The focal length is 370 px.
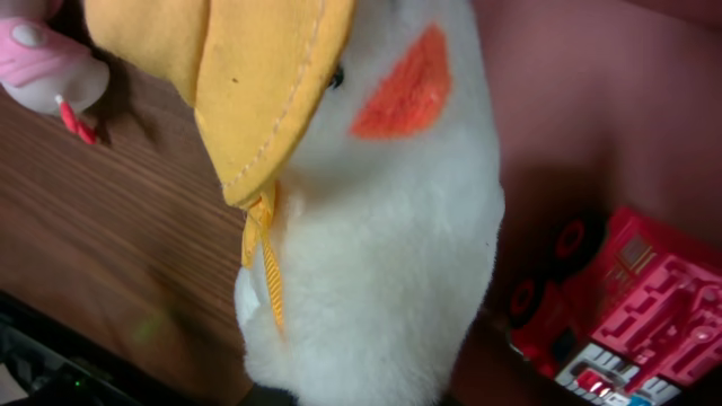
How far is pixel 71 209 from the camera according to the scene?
0.303 m

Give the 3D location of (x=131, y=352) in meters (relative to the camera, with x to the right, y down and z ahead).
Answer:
(-0.049, 0.032, 0.078)

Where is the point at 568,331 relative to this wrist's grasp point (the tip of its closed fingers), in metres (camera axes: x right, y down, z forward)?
(0.095, 0.024, 0.069)

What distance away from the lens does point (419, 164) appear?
0.063 m

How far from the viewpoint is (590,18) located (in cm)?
16.8

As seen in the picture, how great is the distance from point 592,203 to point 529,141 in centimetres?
4.8

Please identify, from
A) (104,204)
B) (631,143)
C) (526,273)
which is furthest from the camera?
(104,204)

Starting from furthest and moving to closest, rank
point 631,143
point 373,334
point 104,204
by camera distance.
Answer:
1. point 104,204
2. point 631,143
3. point 373,334

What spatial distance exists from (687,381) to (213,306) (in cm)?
29.3

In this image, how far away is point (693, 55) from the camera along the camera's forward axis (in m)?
0.164

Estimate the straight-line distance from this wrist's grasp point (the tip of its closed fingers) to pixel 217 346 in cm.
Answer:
26.5

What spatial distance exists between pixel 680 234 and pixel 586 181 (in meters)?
0.048

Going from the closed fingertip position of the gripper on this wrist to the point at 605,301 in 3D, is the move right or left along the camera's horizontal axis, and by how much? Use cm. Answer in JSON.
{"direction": "right", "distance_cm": 10.3}

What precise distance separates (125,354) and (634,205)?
0.227 metres

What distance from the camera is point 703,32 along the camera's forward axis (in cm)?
16.0

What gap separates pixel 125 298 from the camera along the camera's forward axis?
32.4cm

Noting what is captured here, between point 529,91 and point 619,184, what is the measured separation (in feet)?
0.222

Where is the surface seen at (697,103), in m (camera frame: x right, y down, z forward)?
(0.158, -0.046, 0.169)

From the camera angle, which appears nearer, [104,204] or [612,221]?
[612,221]

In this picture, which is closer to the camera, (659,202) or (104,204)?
(659,202)

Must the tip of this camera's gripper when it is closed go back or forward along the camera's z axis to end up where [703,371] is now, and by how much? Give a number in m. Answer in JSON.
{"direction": "forward", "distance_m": 0.049}

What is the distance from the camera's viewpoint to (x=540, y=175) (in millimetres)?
197

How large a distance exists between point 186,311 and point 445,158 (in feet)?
1.015

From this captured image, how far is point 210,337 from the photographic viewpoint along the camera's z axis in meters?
0.312

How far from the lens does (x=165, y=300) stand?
0.311 metres

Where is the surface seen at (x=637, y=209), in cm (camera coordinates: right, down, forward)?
(14.7, 0.4, 19.0)

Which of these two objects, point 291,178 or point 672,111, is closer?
point 291,178
